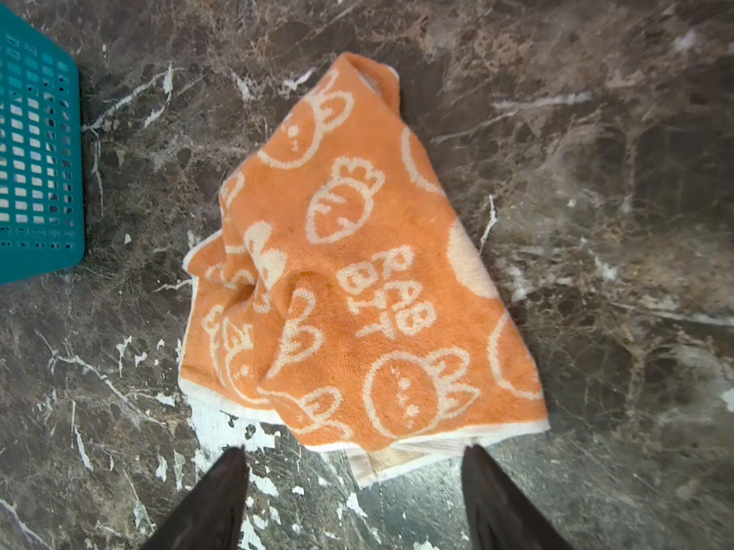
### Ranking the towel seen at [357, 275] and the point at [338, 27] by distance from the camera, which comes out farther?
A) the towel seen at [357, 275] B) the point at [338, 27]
B

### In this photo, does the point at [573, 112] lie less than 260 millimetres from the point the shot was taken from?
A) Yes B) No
A

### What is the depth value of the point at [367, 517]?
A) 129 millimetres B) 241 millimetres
B

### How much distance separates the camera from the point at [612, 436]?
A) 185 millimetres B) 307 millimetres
A

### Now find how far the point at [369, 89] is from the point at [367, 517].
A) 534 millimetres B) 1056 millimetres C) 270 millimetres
C

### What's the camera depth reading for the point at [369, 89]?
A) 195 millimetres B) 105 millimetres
A

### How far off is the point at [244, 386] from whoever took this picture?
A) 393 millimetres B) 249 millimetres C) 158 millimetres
B

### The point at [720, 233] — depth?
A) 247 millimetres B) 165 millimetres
B

